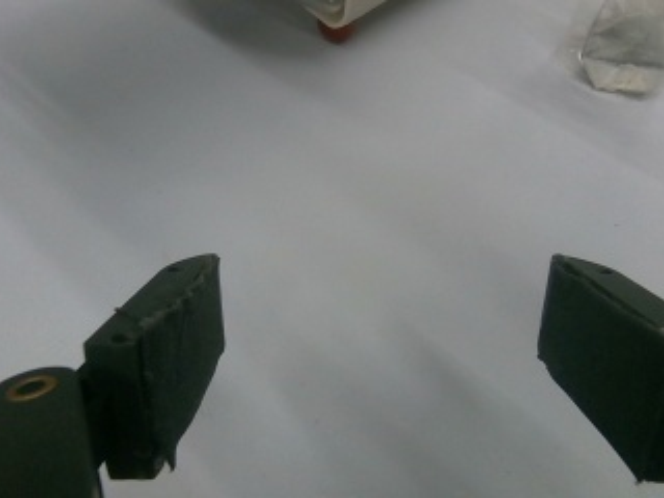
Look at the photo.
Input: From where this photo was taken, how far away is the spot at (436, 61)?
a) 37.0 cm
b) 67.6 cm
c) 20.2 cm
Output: c) 20.2 cm
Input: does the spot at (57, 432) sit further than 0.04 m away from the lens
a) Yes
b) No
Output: a) Yes
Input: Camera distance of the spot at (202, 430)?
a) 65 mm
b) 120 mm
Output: b) 120 mm
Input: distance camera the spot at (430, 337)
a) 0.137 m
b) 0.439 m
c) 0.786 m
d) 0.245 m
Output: a) 0.137 m
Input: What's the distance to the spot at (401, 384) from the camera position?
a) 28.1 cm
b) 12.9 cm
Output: b) 12.9 cm
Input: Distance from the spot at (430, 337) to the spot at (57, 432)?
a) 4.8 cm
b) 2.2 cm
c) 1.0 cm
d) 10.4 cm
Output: d) 10.4 cm
